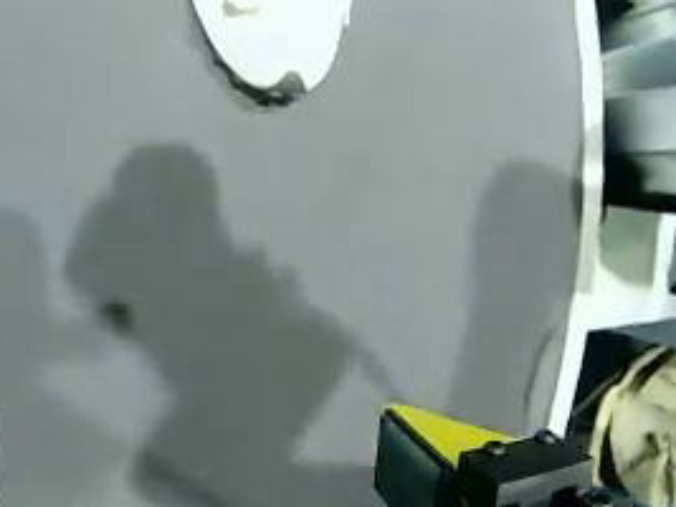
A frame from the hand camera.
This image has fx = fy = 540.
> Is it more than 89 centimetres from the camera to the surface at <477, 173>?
nope
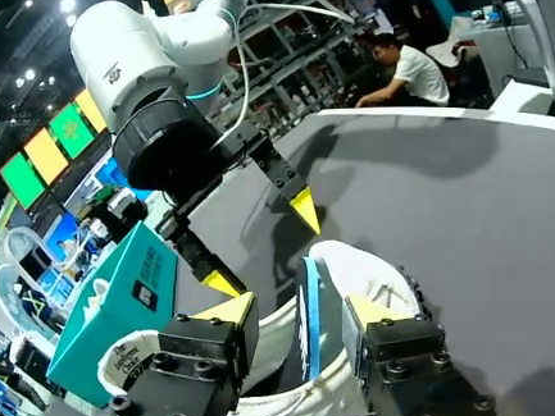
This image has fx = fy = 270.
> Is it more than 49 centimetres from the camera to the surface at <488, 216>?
nope
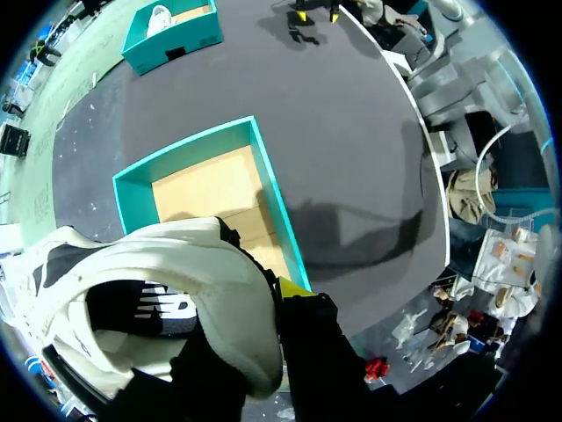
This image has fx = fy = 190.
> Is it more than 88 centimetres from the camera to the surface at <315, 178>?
nope
